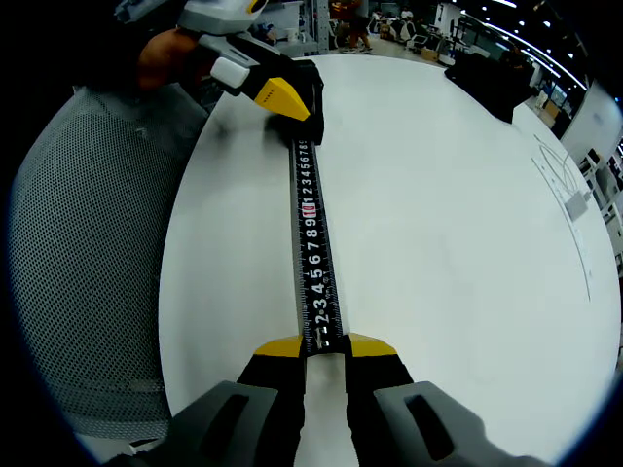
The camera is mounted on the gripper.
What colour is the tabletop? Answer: The tabletop is white.
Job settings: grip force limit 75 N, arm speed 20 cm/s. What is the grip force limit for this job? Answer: 75 N
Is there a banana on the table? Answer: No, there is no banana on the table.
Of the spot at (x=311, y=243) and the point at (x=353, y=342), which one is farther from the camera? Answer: The spot at (x=311, y=243).
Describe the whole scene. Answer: A gripper is holding one end of a dark ruler-like strip above a white table, while another gripper-like device holds the far end. A grey mesh chair is on the left, and a room with people, furniture and ceiling lights is visible in the background.
